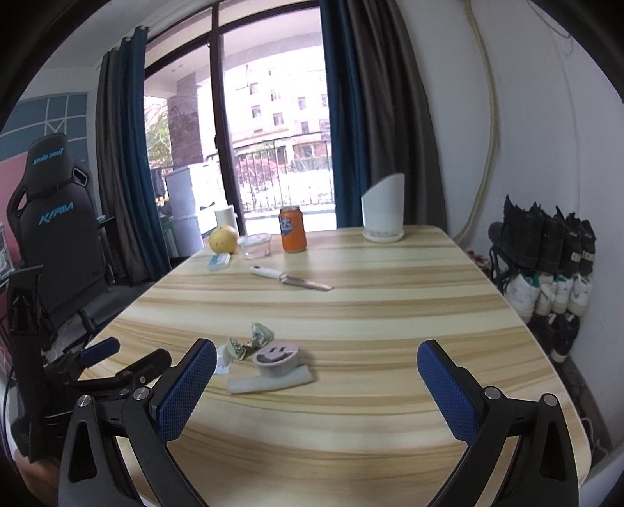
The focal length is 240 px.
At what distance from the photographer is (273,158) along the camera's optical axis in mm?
1654

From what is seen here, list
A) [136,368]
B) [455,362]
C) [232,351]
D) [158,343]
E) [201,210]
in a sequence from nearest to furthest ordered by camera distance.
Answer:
1. [136,368]
2. [455,362]
3. [232,351]
4. [158,343]
5. [201,210]

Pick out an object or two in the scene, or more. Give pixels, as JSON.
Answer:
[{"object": "black gaming chair", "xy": [59, 234]}]

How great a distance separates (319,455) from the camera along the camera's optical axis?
0.165 metres

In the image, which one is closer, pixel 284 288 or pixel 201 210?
pixel 284 288

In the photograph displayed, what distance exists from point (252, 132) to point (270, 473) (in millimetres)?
1881

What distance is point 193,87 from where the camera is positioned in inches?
50.95

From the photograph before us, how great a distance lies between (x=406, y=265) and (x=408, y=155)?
0.975 metres

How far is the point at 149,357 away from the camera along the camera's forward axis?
13.6 centimetres

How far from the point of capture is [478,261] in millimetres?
1186

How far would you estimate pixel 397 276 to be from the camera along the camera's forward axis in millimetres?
441

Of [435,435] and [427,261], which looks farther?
[427,261]

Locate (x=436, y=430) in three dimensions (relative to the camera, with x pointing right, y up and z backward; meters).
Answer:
(0.110, -0.147, -0.166)

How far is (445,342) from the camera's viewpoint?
0.268m

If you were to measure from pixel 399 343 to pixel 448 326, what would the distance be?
0.080m

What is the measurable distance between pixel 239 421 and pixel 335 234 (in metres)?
0.584

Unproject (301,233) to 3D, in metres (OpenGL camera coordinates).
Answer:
(-0.042, 0.093, -0.593)

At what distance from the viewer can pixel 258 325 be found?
12.65 inches
